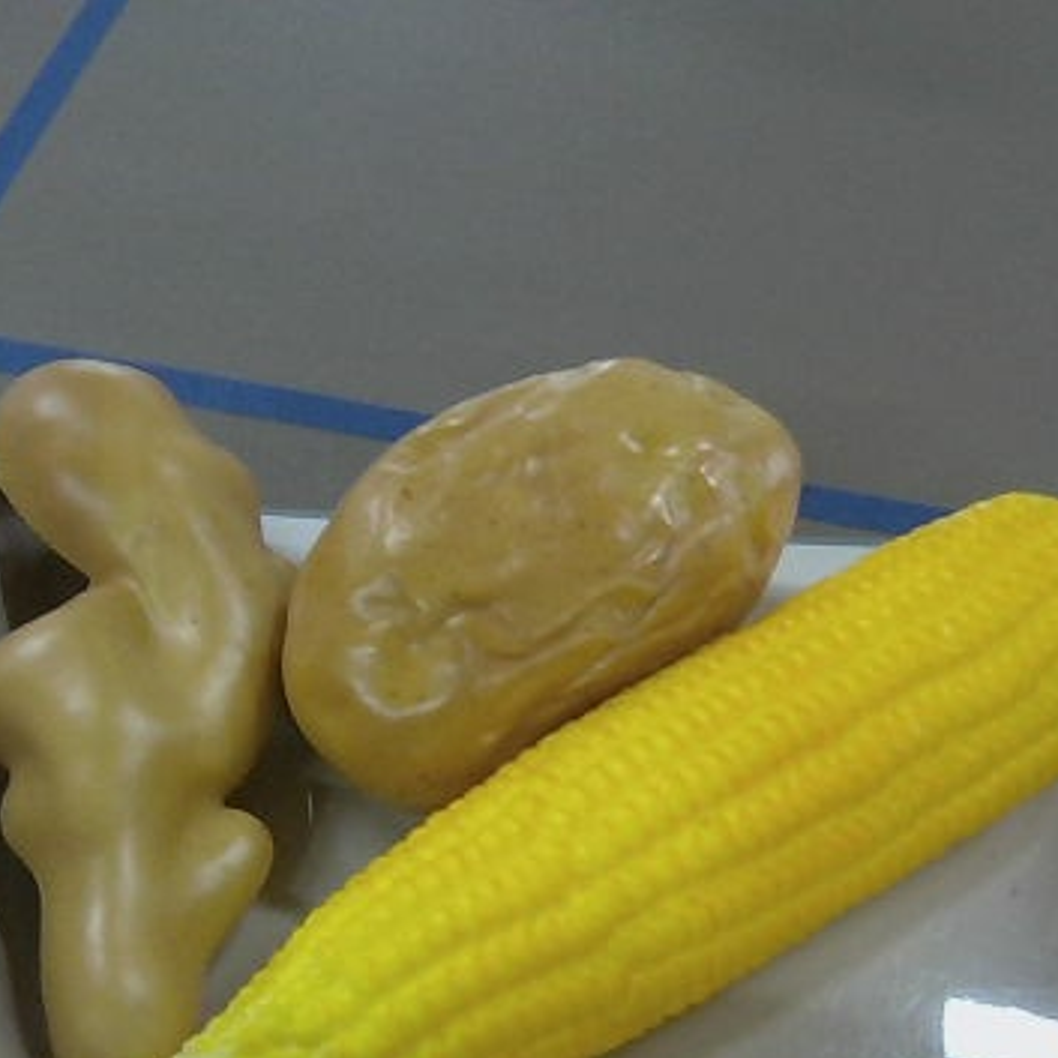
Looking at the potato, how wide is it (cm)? Something like 5.2 centimetres.
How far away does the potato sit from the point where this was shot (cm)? 20.4 centimetres, roughly.
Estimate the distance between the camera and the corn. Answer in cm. Roughly 19.2 centimetres from the viewpoint.
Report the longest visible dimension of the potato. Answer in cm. I'd put the potato at 8.6 centimetres.
